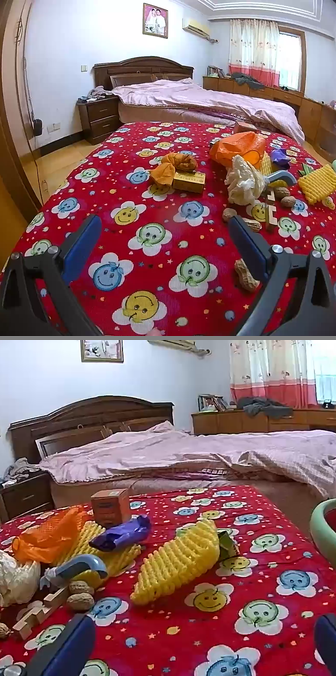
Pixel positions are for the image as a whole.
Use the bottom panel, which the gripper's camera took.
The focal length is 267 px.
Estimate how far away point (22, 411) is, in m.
1.664
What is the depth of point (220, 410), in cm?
352.0
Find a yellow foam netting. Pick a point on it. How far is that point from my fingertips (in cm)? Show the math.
Where the fingertips would meet: pixel (205, 613), depth ≈ 12.9 cm
Yellow foam netting: pixel (177, 564), depth ≈ 20.3 cm
Forward = object depth − fingertip depth = 20.3 − 12.9 = 7.4 cm
Right of the fingertips ≈ -2.1 cm
Down from the fingertips ≈ -1.8 cm
Total distance = √(forward² + right² + down²) = √(7.4² + (-2.1)² + (-1.8)²) = 7.9 cm
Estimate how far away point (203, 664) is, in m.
0.147
